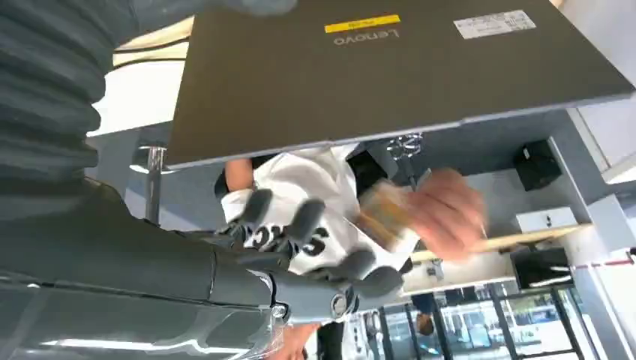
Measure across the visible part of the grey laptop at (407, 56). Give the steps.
Actual size ≈ 36.5 cm
Endpoints: (180, 90), (578, 32)
Size in the image = √((578 − 180)² + (90 − 32)²) = 402 px
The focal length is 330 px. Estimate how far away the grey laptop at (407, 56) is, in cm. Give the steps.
Depth = focal length × actual size / size in the image = 330 × 36.5 / 402 = 30.0 cm
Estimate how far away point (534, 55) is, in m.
0.276
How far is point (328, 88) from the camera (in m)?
0.287
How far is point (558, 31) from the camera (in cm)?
28.9
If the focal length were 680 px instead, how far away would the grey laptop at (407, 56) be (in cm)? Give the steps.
Depth = focal length × actual size / size in the image = 680 × 36.5 / 402 = 61.7 cm
